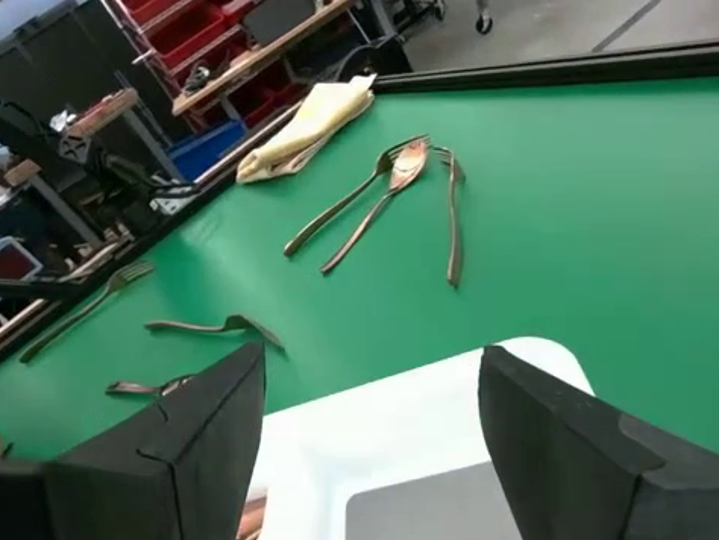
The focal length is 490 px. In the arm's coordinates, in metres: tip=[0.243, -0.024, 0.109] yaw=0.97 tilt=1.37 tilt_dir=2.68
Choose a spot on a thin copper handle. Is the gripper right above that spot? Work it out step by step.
Thin copper handle: pixel (375, 211)
Where the gripper would land: below the picture
Offset right in the picture ~ -0.037 m
Offset up in the picture ~ 0.308 m
Picture right, in the arm's axes = (cos(yaw), sin(yaw)) = (cos(0.97), sin(0.97)) = (0.565, 0.825)
Picture up, in the arm's axes = (-sin(yaw), cos(yaw)) = (-0.825, 0.565)
Move = offset right * picture right + offset up * picture up = -0.037 * (0.565, 0.825) + 0.308 * (-0.825, 0.565) = (-0.275, 0.143) m
Target = tip + move = (0.243, -0.024) + (-0.275, 0.143) = (-0.032, 0.119) m
Length of the move = sqrt((-0.275)**2 + 0.143**2) = 0.310 m
Lined up (within 0.02 m)? 0.310 >= 0.02, so no
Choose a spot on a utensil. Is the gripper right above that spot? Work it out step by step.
Utensil: pixel (408, 164)
Where the gripper would land: below the picture
Offset right in the picture ~ 0.004 m
Offset up in the picture ~ 0.348 m
Picture right, in the arm's axes = (cos(yaw), sin(yaw)) = (cos(0.97), sin(0.97)) = (0.565, 0.825)
Picture up, in the arm's axes = (-sin(yaw), cos(yaw)) = (-0.825, 0.565)
Move = offset right * picture right + offset up * picture up = 0.004 * (0.565, 0.825) + 0.348 * (-0.825, 0.565) = (-0.285, 0.200) m
Target = tip + move = (0.243, -0.024) + (-0.285, 0.200) = (-0.042, 0.176) m
Length of the move = sqrt((-0.285)**2 + 0.200**2) = 0.348 m
Lined up (within 0.02 m)? 0.348 >= 0.02, so no
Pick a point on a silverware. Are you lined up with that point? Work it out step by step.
Silverware: pixel (237, 320)
Where the gripper would land: below the picture
Offset right in the picture ~ -0.167 m
Offset up in the picture ~ 0.230 m
Picture right, in the arm's axes = (cos(yaw), sin(yaw)) = (cos(0.97), sin(0.97)) = (0.565, 0.825)
Picture up, in the arm's axes = (-sin(yaw), cos(yaw)) = (-0.825, 0.565)
Move = offset right * picture right + offset up * picture up = -0.167 * (0.565, 0.825) + 0.230 * (-0.825, 0.565) = (-0.284, -0.008) m
Target = tip + move = (0.243, -0.024) + (-0.284, -0.008) = (-0.041, -0.032) m
Length of the move = sqrt((-0.284)**2 + (-0.008)**2) = 0.284 m
Lined up (within 0.02 m)? 0.284 >= 0.02, so no
